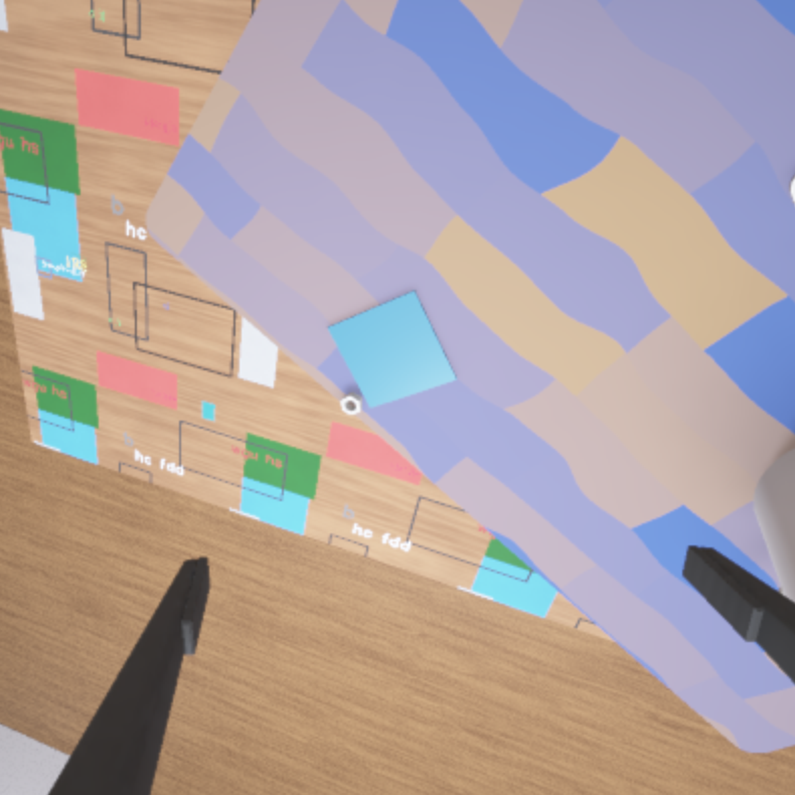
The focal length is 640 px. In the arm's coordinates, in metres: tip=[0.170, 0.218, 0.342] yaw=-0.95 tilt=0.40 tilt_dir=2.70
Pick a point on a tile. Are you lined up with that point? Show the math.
Tile: at (393, 351)
Spot straight below the gripper: (538, 187)
Error right in the image ≈ -0.072 m
Error up in the image ≈ -0.103 m
Image right, in the arm's axes = (cos(yaw), sin(yaw)) = (cos(-0.95), sin(-0.95)) = (0.582, -0.813)
Image up, in the arm's axes = (-sin(yaw), cos(yaw)) = (0.813, 0.582)
Move = error right × image right + error up × image up = -0.072 × (0.582, -0.813) + (-0.103) × (0.813, 0.582) = (-0.126, -0.001) m
Goal = tip + move = (0.170, 0.218) + (-0.126, -0.001) = (0.044, 0.217) m
Distance to move = √((-0.126)² + (-0.001)²) = 0.126 m
Lined up (within 0.02 m)? 0.126 ≥ 0.02, so no
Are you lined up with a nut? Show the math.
Nut: at (351, 397)
Spot straight below the gripper: (538, 187)
Error right in the image ≈ -0.099 m
Error up in the image ≈ -0.138 m
Image right, in the arm's axes = (cos(yaw), sin(yaw)) = (cos(-0.95), sin(-0.95)) = (0.582, -0.813)
Image up, in the arm's axes = (-sin(yaw), cos(yaw)) = (0.813, 0.582)
Move = error right × image right + error up × image up = -0.099 × (0.582, -0.813) + (-0.138) × (0.813, 0.582) = (-0.170, 0.000) m
Goal = tip + move = (0.170, 0.218) + (-0.170, 0.000) = (0.000, 0.218) m
Distance to move = √((-0.170)² + 0.000²) = 0.170 m
Lined up (within 0.02 m)? 0.170 ≥ 0.02, so no
